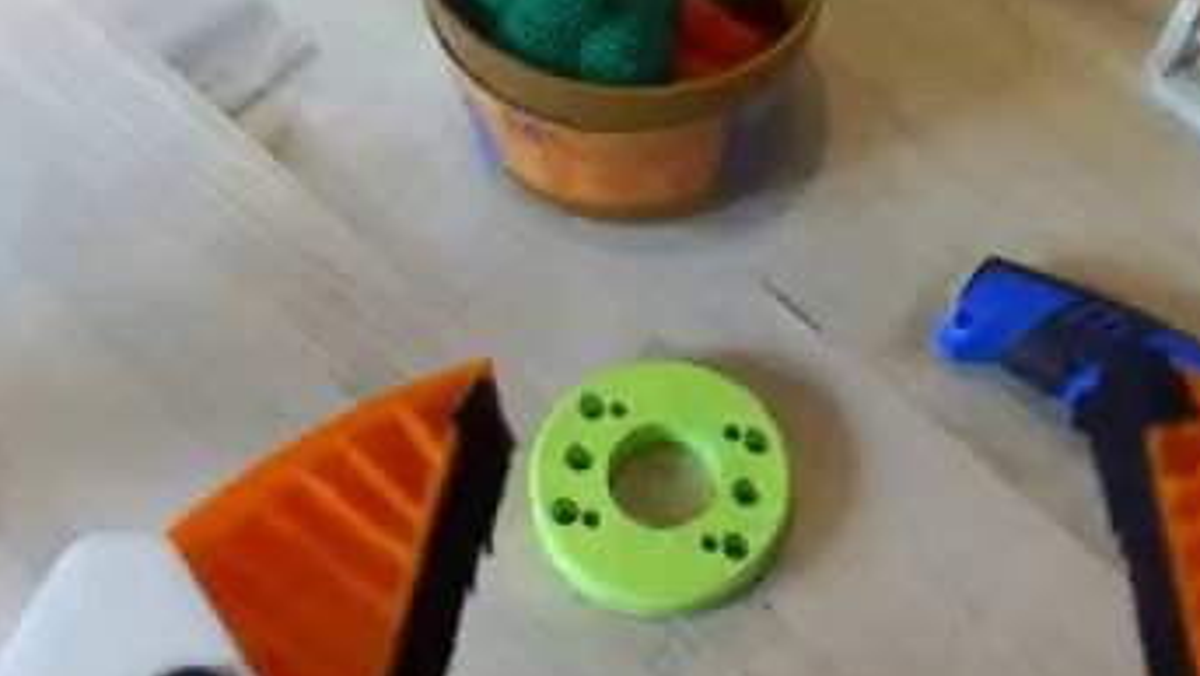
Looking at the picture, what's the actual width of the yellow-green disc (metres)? 0.085m.
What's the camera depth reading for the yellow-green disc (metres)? 0.417m.
